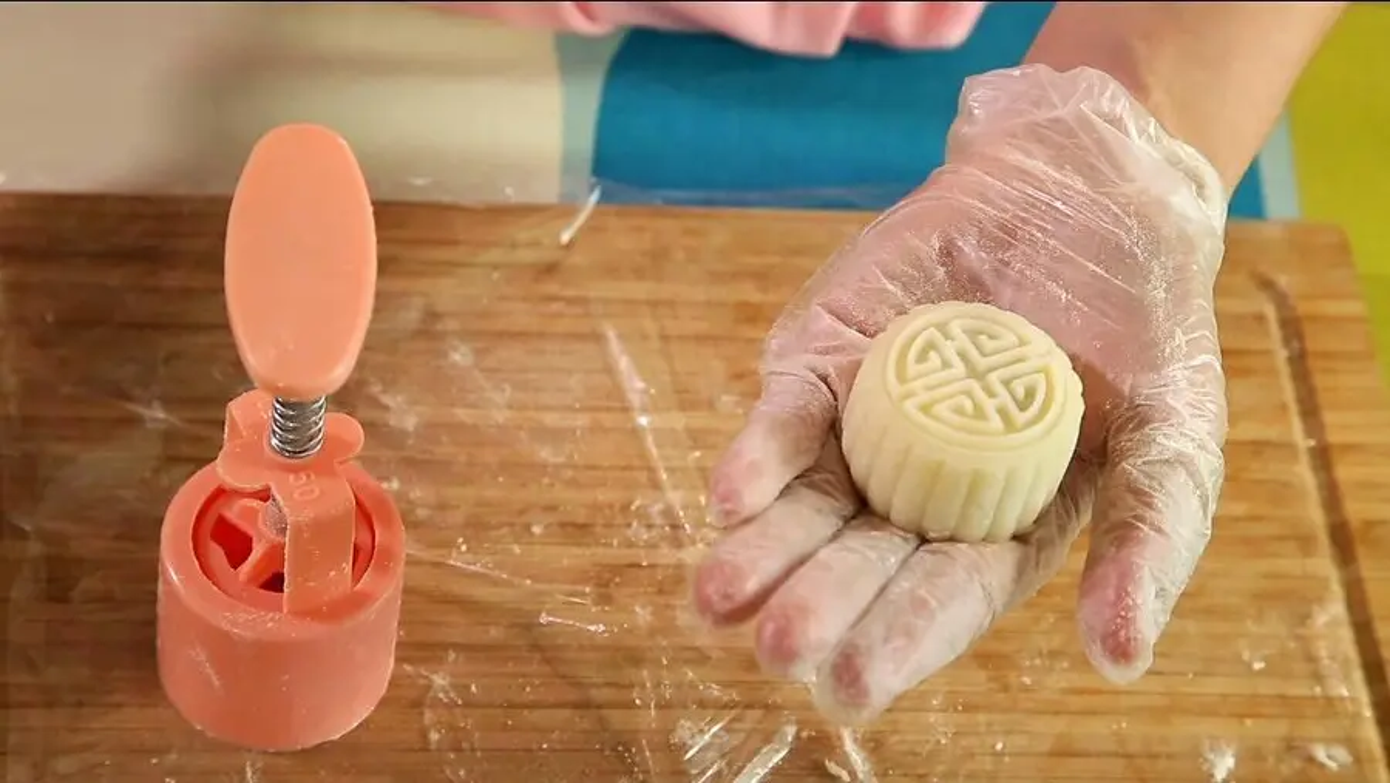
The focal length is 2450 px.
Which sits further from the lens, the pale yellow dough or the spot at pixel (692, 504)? spot at pixel (692, 504)
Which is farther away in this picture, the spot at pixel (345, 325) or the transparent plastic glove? transparent plastic glove
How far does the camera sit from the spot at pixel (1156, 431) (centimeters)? 50.4
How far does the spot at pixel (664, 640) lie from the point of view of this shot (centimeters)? 55.3
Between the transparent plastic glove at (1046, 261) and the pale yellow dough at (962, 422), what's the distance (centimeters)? 7.1
